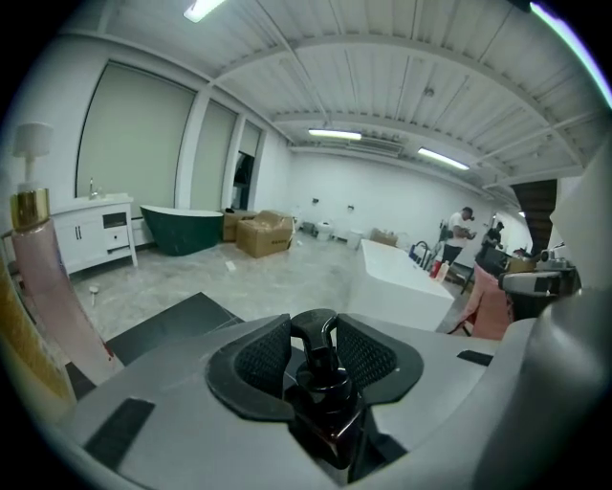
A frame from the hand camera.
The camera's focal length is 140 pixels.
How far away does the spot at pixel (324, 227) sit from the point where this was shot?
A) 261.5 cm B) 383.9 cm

B

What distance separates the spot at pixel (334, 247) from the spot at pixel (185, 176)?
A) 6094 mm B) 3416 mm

B

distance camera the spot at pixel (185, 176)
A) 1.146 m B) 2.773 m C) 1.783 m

C

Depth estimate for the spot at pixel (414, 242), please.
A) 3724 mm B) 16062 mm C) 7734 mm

A

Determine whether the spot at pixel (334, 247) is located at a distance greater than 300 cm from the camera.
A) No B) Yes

B

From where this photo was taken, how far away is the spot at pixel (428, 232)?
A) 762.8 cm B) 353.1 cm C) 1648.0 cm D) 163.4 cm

B

